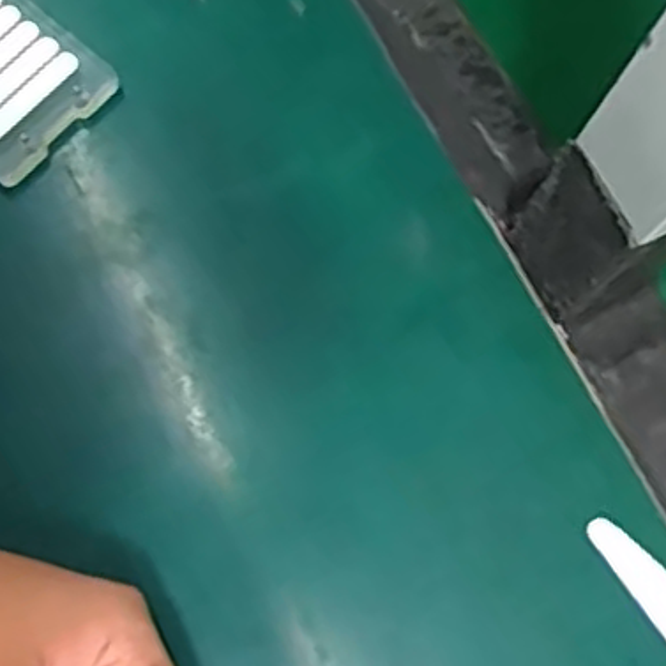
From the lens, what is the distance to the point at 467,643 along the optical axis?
0.38 metres

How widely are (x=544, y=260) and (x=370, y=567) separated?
0.13 metres

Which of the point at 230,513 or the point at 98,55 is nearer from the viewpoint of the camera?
the point at 230,513

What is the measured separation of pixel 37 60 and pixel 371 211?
6.18 inches

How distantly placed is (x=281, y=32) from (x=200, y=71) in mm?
40

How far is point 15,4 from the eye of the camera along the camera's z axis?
42.9cm

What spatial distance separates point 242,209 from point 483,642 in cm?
19.0

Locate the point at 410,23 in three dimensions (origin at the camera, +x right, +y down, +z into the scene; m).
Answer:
(0.035, -0.138, 0.449)

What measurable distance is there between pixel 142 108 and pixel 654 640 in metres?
0.29

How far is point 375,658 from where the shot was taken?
1.246 ft

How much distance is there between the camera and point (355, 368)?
0.41m

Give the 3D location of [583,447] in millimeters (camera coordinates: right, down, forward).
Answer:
(95, 43, 405)

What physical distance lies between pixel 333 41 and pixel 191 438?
7.22 inches

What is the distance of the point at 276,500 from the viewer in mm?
394

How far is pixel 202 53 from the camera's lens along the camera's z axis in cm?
44.5

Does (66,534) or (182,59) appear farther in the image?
(182,59)

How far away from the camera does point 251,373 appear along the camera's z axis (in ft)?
1.33

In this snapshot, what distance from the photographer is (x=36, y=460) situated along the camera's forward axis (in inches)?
15.26

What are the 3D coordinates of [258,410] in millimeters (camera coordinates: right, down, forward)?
(-29, 30, 403)

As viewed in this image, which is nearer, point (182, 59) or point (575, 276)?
point (575, 276)

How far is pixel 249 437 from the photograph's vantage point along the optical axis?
0.40 meters
